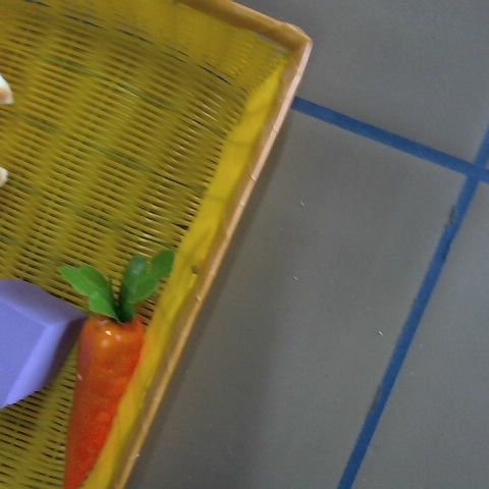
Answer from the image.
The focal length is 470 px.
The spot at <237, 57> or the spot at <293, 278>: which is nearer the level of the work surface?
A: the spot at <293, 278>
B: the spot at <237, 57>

A

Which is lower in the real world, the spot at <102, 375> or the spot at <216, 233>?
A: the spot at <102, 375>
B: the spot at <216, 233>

A

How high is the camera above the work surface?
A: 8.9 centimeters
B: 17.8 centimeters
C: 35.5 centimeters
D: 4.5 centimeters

C

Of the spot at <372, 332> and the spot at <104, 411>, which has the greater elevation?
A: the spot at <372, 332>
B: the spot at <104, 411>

B

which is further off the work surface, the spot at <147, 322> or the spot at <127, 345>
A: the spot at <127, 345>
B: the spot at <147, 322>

A

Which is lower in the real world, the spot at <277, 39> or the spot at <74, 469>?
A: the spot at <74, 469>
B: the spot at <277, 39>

A

